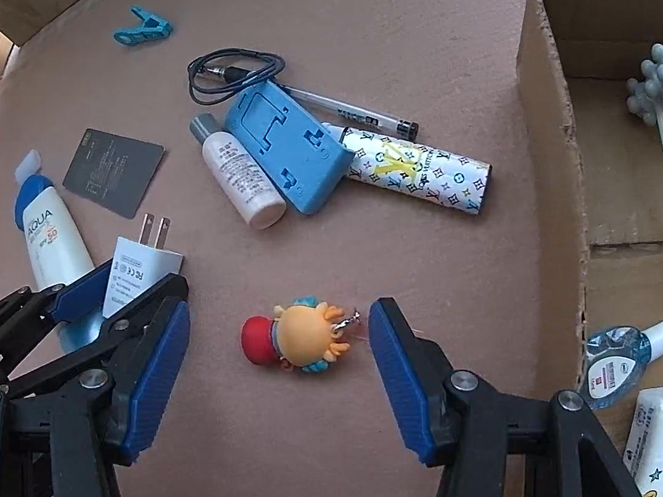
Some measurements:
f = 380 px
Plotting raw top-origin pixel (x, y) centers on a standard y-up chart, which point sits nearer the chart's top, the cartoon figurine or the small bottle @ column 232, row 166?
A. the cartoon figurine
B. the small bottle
A.
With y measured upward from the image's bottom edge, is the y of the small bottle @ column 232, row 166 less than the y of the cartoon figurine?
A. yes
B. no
B.
